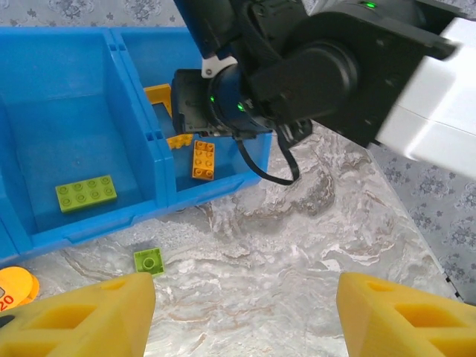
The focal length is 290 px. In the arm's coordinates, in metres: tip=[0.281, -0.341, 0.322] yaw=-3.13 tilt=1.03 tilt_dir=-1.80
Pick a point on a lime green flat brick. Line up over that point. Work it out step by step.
Lime green flat brick: at (86, 193)
Going straight down, the gripper lands at: (147, 333)
Offset right in the image ≈ -0.099 m
Offset up in the image ≈ 0.149 m
Image right, in the arm's axes = (cos(yaw), sin(yaw)) = (cos(-3.13), sin(-3.13)) = (-1.000, -0.012)
Image up, in the arm's axes = (-sin(yaw), cos(yaw)) = (0.012, -1.000)
Move = offset right · image right + offset up · image up = -0.099 · (-1.000, -0.012) + 0.149 · (0.012, -1.000) = (0.101, -0.148) m
New position = tip + move = (0.281, -0.341) + (0.101, -0.148) = (0.382, -0.489) m
Length of the move = √(0.101² + (-0.148)²) = 0.179 m
Lined up before the move (within 0.02 m)? 0.179 ≥ 0.02, so no
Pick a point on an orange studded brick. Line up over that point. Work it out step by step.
Orange studded brick: at (204, 160)
Going straight down, the gripper lands at: (147, 333)
Offset right in the image ≈ 0.043 m
Offset up in the image ≈ 0.233 m
Image right, in the arm's axes = (cos(yaw), sin(yaw)) = (cos(-3.13), sin(-3.13)) = (-1.000, -0.012)
Image up, in the arm's axes = (-sin(yaw), cos(yaw)) = (0.012, -1.000)
Move = offset right · image right + offset up · image up = 0.043 · (-1.000, -0.012) + 0.233 · (0.012, -1.000) = (-0.040, -0.234) m
New position = tip + move = (0.281, -0.341) + (-0.040, -0.234) = (0.241, -0.575) m
Length of the move = √((-0.040)² + (-0.234)²) = 0.237 m
Lined up before the move (within 0.02 m)? 0.237 ≥ 0.02, so no
